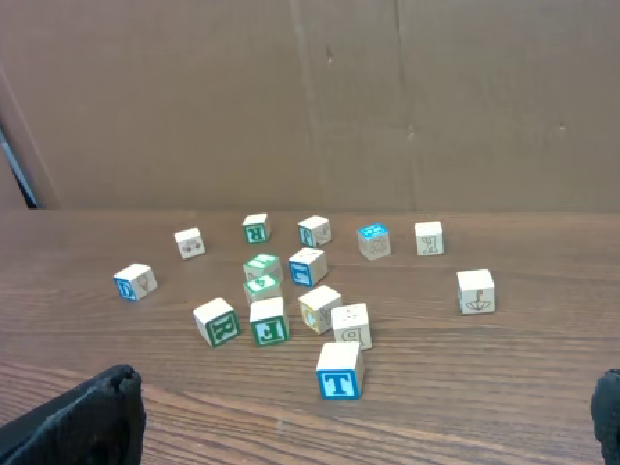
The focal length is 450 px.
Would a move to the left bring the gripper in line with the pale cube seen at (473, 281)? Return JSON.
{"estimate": false}

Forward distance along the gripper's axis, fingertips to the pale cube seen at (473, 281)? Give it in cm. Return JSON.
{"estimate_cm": 28.2}

